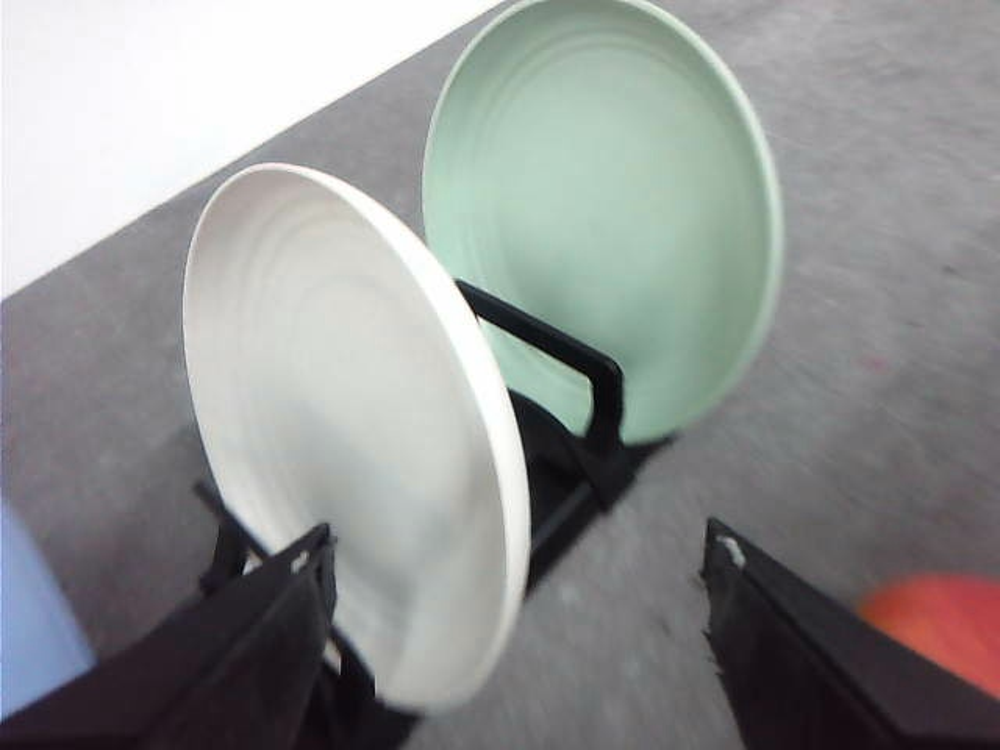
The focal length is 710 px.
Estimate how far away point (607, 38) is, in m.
0.30
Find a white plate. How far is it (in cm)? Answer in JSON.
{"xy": [352, 405], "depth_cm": 29.1}
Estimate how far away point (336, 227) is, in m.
0.26
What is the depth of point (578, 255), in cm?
36.3
